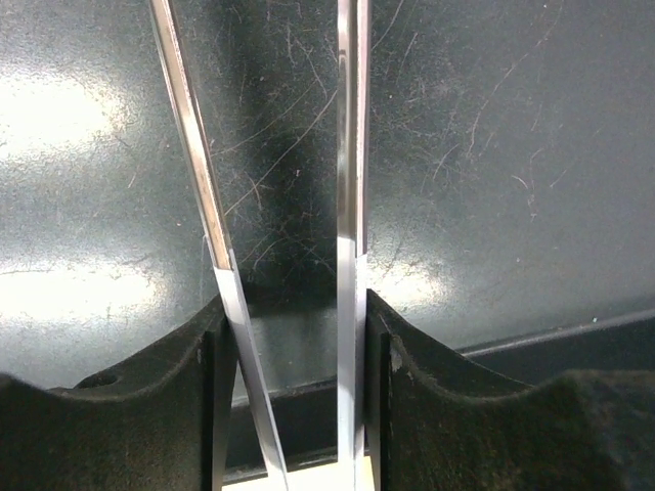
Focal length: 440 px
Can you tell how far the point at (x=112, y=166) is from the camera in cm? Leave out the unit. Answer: 13.1
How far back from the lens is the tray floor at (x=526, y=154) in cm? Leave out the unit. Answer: 14.7
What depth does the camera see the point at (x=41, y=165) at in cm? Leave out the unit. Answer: 12.8
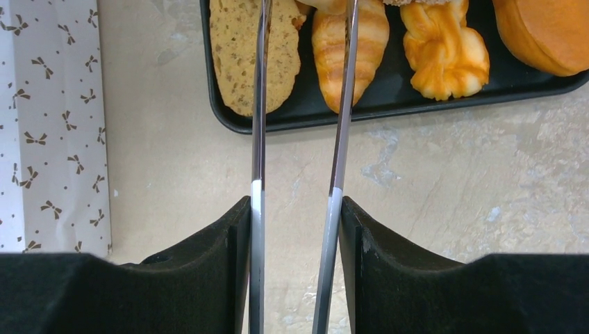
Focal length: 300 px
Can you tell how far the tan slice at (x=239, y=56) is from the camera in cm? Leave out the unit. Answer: 25.9
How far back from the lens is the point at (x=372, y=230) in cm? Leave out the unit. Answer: 9.9
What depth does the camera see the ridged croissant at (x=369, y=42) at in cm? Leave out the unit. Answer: 25.0
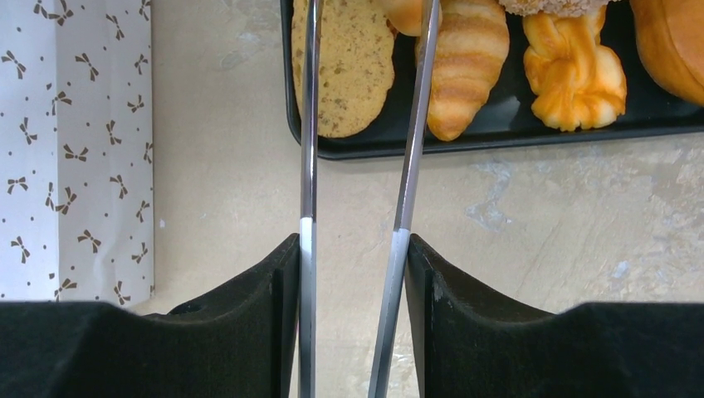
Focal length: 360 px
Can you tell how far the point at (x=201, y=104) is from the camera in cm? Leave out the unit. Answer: 30.0
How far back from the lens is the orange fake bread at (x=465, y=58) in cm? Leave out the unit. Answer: 24.6
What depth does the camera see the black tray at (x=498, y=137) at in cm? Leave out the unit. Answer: 27.0
